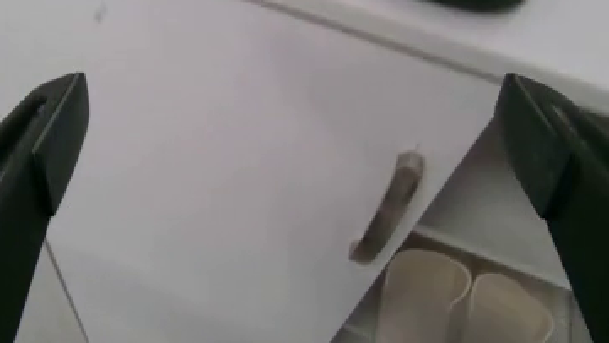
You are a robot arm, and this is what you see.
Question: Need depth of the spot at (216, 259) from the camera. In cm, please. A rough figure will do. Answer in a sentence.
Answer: The depth of the spot at (216, 259) is 45 centimeters.

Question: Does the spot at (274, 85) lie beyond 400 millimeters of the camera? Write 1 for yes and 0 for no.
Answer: 0

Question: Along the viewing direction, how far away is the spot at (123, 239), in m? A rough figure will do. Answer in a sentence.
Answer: The distance from the camera to the spot at (123, 239) is 0.47 meters.

